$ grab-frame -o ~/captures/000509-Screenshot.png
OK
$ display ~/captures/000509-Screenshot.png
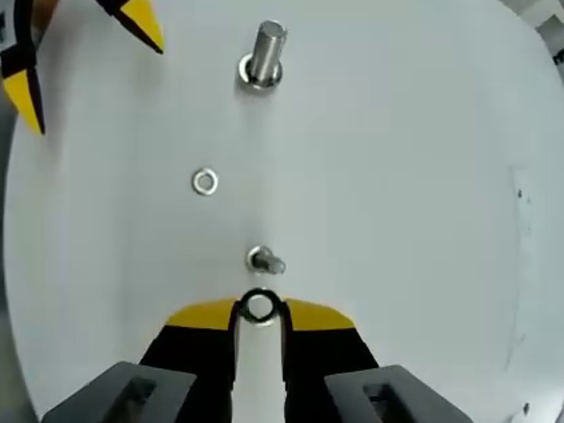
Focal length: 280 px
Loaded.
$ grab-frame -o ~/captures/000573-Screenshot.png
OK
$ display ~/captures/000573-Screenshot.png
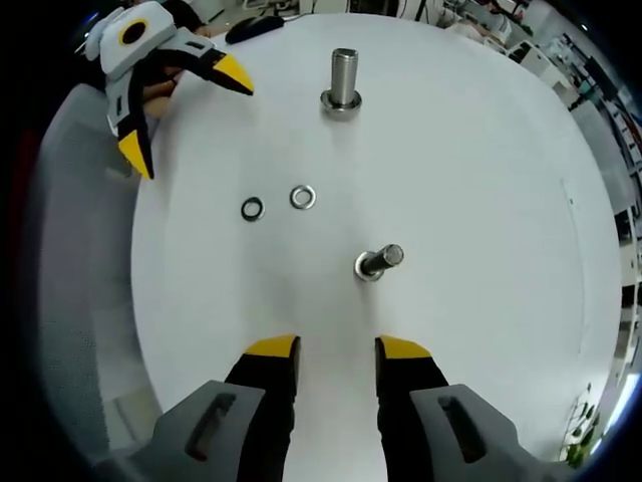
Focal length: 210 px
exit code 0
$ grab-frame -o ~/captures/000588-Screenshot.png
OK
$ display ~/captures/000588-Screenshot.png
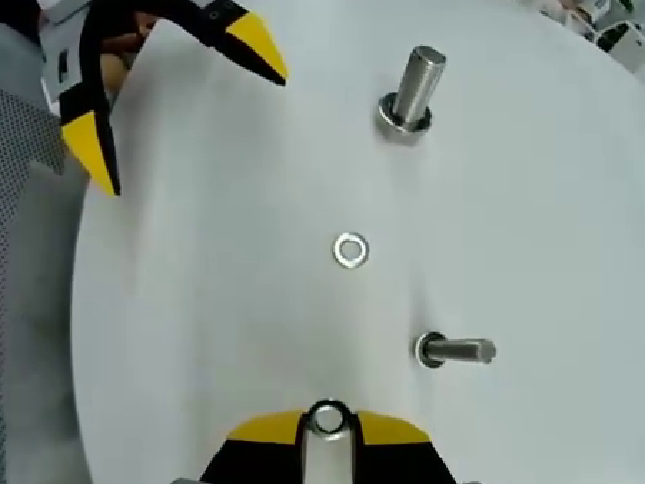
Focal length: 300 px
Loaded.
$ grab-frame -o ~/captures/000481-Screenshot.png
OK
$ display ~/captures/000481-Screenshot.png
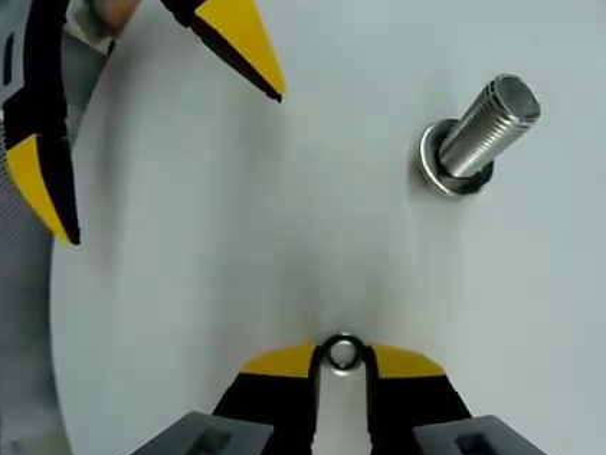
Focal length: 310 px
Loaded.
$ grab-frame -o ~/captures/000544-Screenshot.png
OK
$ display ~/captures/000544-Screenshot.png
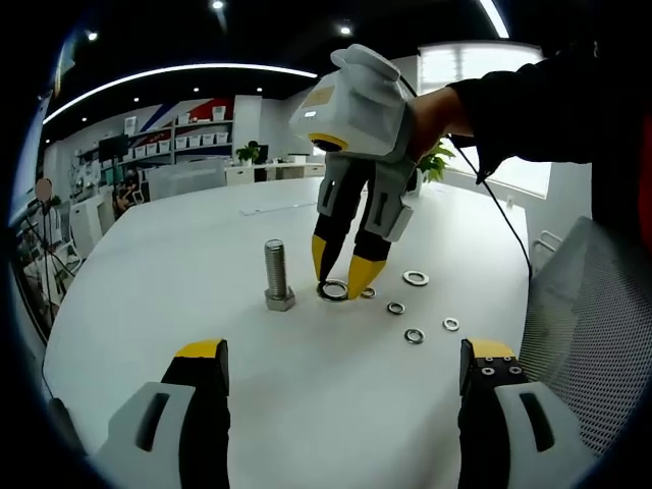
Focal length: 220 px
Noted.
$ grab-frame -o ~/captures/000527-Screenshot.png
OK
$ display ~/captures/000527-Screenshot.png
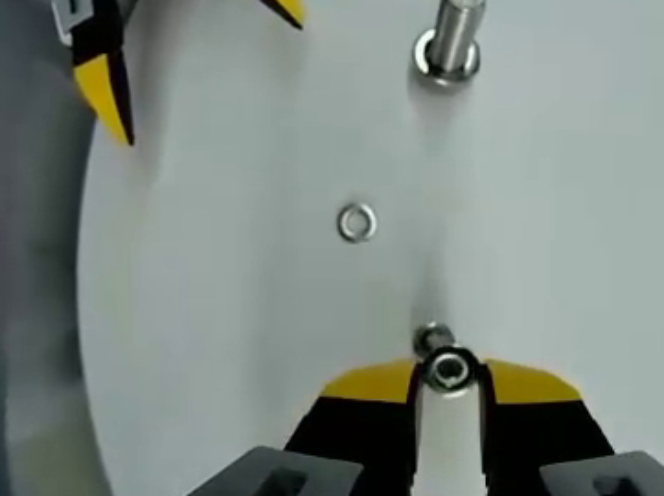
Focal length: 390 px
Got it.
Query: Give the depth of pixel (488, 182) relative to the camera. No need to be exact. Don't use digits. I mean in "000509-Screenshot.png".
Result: twenty-eight centimetres
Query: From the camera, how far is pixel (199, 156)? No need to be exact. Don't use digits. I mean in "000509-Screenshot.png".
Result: twenty centimetres
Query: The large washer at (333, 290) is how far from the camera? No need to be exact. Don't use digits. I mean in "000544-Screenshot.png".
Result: twenty-two centimetres
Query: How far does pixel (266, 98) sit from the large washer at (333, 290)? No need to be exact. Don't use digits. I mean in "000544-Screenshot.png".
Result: six hundred forty-nine centimetres
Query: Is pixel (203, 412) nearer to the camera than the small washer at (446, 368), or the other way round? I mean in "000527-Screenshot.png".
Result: the small washer at (446, 368)
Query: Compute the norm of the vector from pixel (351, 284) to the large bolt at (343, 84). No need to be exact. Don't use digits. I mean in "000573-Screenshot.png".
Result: fifteen centimetres
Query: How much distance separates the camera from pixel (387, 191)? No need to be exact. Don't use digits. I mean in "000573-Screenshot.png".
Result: fifteen centimetres
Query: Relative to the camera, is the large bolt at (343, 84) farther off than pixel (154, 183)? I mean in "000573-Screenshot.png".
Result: no
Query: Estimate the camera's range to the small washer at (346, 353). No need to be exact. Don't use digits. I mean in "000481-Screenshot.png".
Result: twelve centimetres
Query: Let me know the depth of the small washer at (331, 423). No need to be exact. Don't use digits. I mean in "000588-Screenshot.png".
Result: twelve centimetres
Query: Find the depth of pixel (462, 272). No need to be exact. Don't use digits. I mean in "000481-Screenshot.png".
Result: twelve centimetres
